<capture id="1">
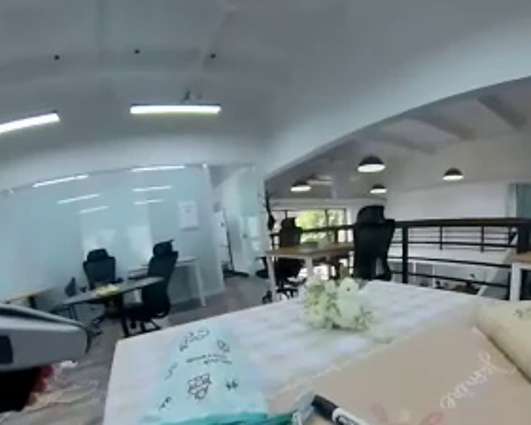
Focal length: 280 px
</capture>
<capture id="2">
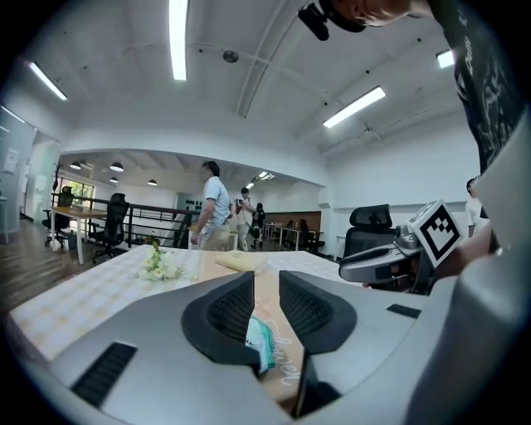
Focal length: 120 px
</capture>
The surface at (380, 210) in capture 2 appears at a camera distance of 0.76 meters.
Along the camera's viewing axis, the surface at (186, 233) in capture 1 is 5.47 meters out.
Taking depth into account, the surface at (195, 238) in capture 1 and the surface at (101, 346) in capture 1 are 2.64 meters apart.
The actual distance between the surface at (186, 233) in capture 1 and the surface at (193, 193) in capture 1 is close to 0.77 meters.
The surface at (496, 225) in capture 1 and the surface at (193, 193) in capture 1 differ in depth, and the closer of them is the surface at (496, 225) in capture 1.
